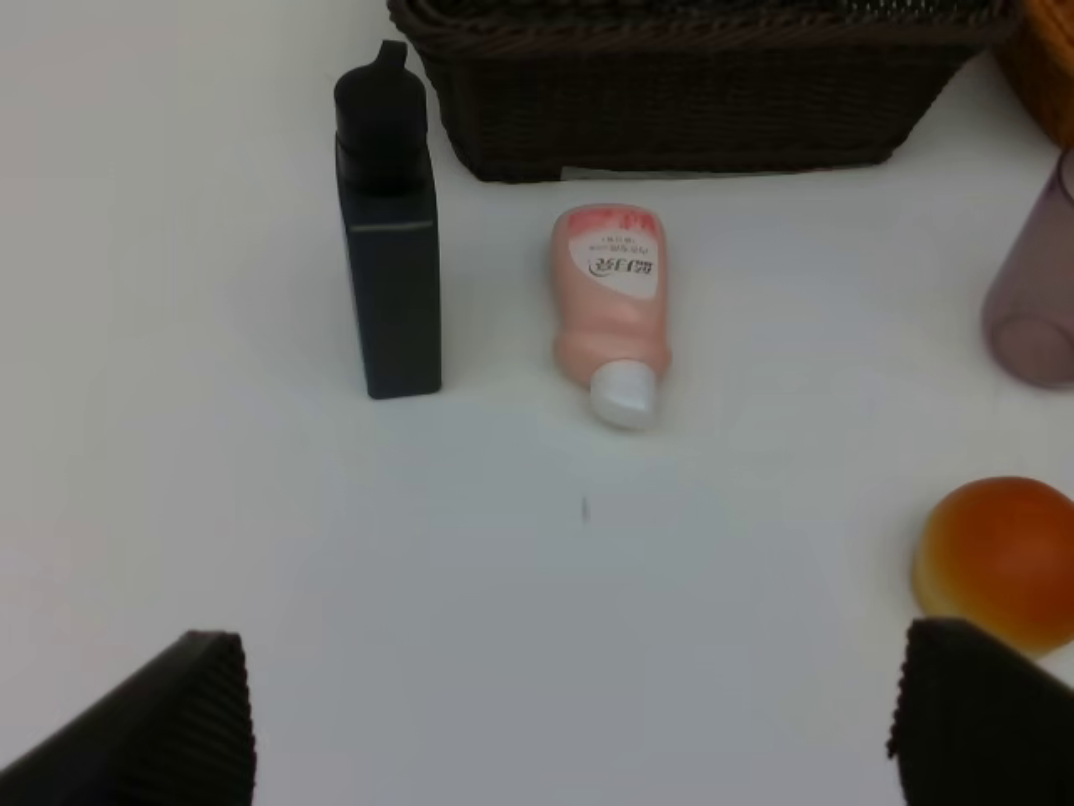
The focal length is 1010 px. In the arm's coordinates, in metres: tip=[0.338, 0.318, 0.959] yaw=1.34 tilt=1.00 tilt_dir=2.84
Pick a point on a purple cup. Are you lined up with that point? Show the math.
Purple cup: at (1031, 284)
Spot straight below the gripper: below the image
Offset right in the image ≈ 0.234 m
Offset up in the image ≈ 0.252 m
Image right, in the arm's axes = (cos(yaw), sin(yaw)) = (cos(1.34), sin(1.34)) = (0.229, 0.973)
Image up, in the arm's axes = (-sin(yaw), cos(yaw)) = (-0.973, 0.229)
Move = offset right × image right + offset up × image up = 0.234 × (0.229, 0.973) + 0.252 × (-0.973, 0.229) = (-0.192, 0.285) m
Target = tip + move = (0.338, 0.318) + (-0.192, 0.285) = (0.146, 0.603) m
Length of the move = √((-0.192)² + 0.285²) = 0.344 m
Lined up (within 0.02 m)? 0.344 ≥ 0.02, so no
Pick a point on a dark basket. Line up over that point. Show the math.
Dark basket: at (673, 101)
Spot straight below the gripper: below the image
Offset right in the image ≈ 0.081 m
Offset up in the image ≈ 0.353 m
Image right, in the arm's axes = (cos(yaw), sin(yaw)) = (cos(1.34), sin(1.34)) = (0.229, 0.973)
Image up, in the arm's axes = (-sin(yaw), cos(yaw)) = (-0.973, 0.229)
Move = offset right × image right + offset up × image up = 0.081 × (0.229, 0.973) + 0.353 × (-0.973, 0.229) = (-0.325, 0.160) m
Target = tip + move = (0.338, 0.318) + (-0.325, 0.160) = (0.013, 0.478) m
Length of the move = √((-0.325)² + 0.160²) = 0.362 m
Lined up already (within 0.02 m)? 0.362 ≥ 0.02, so no
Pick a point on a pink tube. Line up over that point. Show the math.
Pink tube: at (608, 303)
Spot straight below the gripper: below the image
Offset right in the image ≈ 0.048 m
Offset up in the image ≈ 0.246 m
Image right, in the arm's axes = (cos(yaw), sin(yaw)) = (cos(1.34), sin(1.34)) = (0.229, 0.973)
Image up, in the arm's axes = (-sin(yaw), cos(yaw)) = (-0.973, 0.229)
Move = offset right × image right + offset up × image up = 0.048 × (0.229, 0.973) + 0.246 × (-0.973, 0.229) = (-0.228, 0.103) m
Target = tip + move = (0.338, 0.318) + (-0.228, 0.103) = (0.110, 0.421) m
Length of the move = √((-0.228)² + 0.103²) = 0.250 m
Lined up already (within 0.02 m)? 0.250 ≥ 0.02, so no
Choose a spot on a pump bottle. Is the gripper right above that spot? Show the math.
Pump bottle: at (390, 251)
Spot straight below the gripper: below the image
Offset right in the image ≈ -0.042 m
Offset up in the image ≈ 0.215 m
Image right, in the arm's axes = (cos(yaw), sin(yaw)) = (cos(1.34), sin(1.34)) = (0.229, 0.973)
Image up, in the arm's axes = (-sin(yaw), cos(yaw)) = (-0.973, 0.229)
Move = offset right × image right + offset up × image up = -0.042 × (0.229, 0.973) + 0.215 × (-0.973, 0.229) = (-0.219, 0.008) m
Target = tip + move = (0.338, 0.318) + (-0.219, 0.008) = (0.119, 0.326) m
Length of the move = √((-0.219)² + 0.008²) = 0.219 m
Lined up (within 0.02 m)? 0.219 ≥ 0.02, so no
